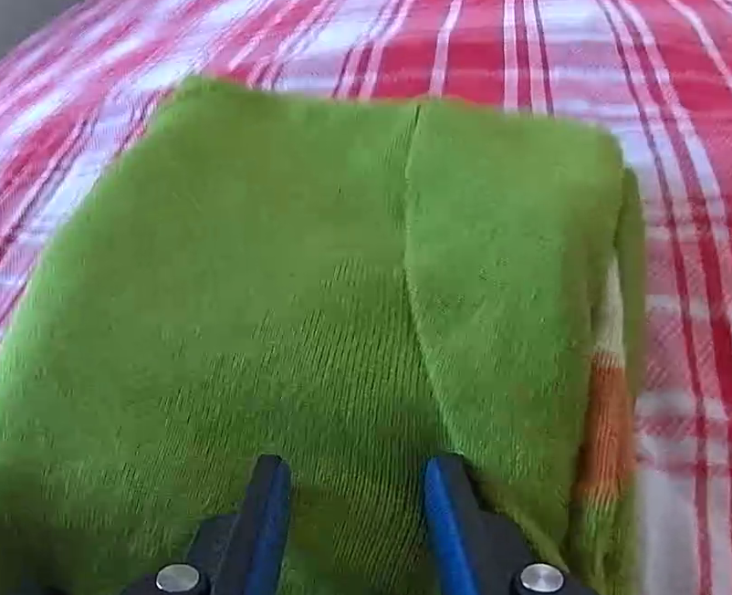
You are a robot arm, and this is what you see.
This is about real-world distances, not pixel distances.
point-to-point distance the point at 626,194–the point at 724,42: 21.2 centimeters.
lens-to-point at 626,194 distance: 17.7 centimeters.
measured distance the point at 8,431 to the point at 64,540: 3.8 centimeters.
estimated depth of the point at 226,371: 14.5 centimeters.
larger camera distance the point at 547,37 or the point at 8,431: The point at 547,37.
